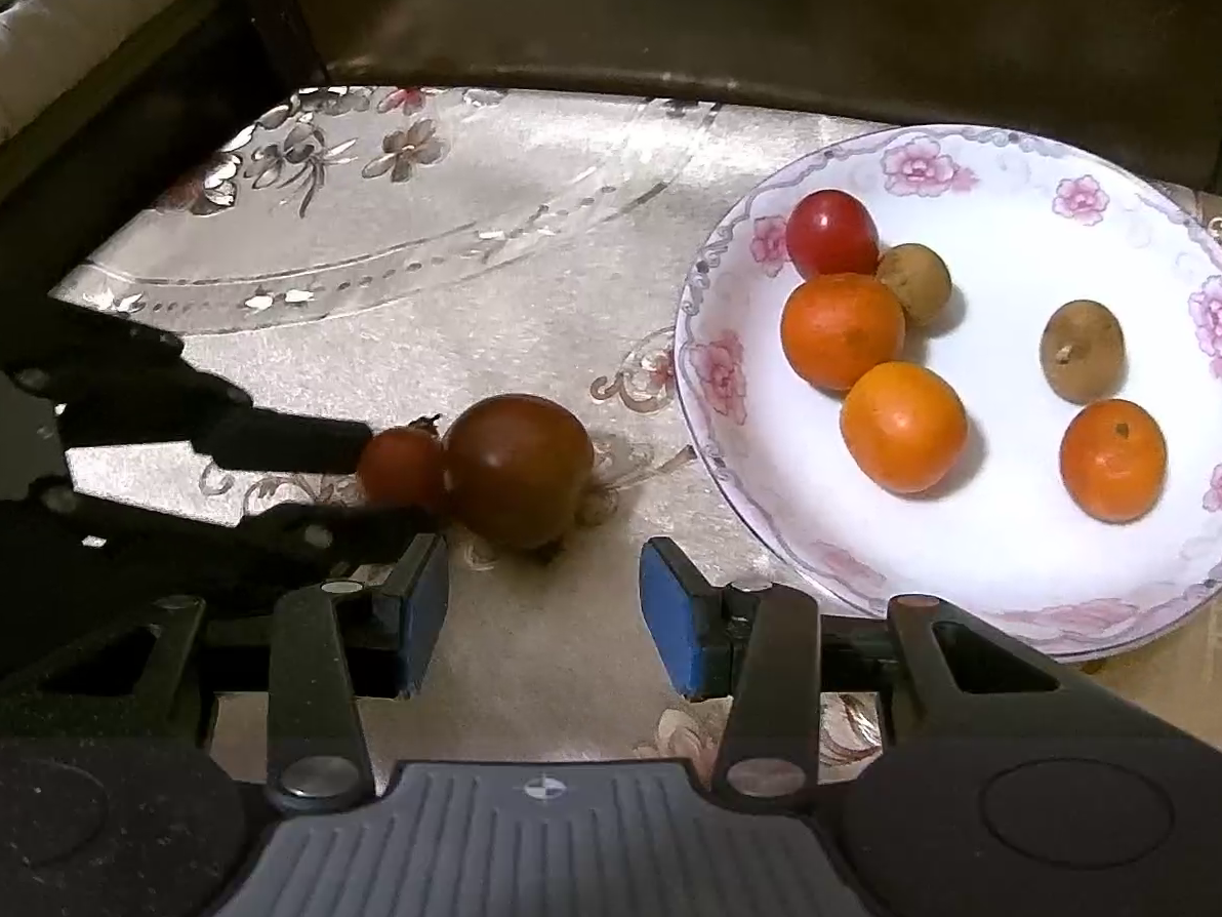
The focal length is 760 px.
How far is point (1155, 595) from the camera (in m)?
0.126
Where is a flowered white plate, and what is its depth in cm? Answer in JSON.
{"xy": [1009, 601], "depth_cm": 15.2}
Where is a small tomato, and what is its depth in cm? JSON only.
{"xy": [398, 464], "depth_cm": 20.7}
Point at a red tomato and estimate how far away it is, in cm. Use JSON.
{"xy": [829, 229], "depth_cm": 20.6}
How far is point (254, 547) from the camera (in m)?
0.154
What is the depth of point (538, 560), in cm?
21.0
